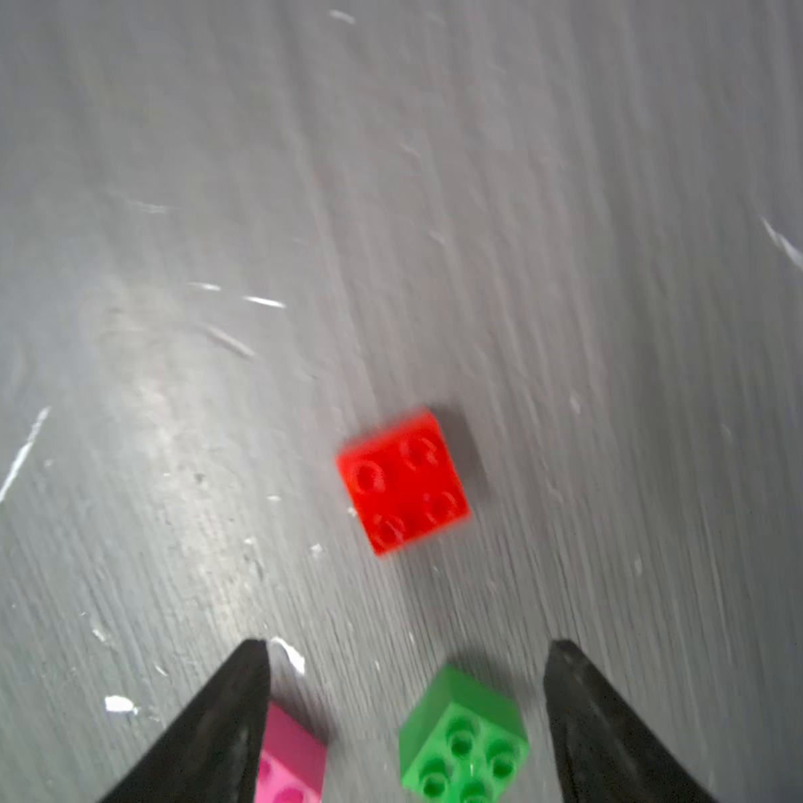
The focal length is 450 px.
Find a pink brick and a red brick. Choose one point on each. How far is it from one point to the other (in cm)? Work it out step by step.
Pink brick: pixel (289, 760), depth ≈ 14.4 cm
Red brick: pixel (404, 482), depth ≈ 13.2 cm
Offset across the image ≈ 9.3 cm
Depth offset = 14.4 - 13.2 = 1.2 cm
Total distance = sqrt(offset across the image^2 + depth offset^2) = sqrt(9.3^2 + 1.2^2) = 9.4 cm
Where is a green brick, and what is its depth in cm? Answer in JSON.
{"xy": [461, 735], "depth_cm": 14.0}
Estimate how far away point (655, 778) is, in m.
0.060
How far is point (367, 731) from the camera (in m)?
0.160
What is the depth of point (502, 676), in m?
0.161
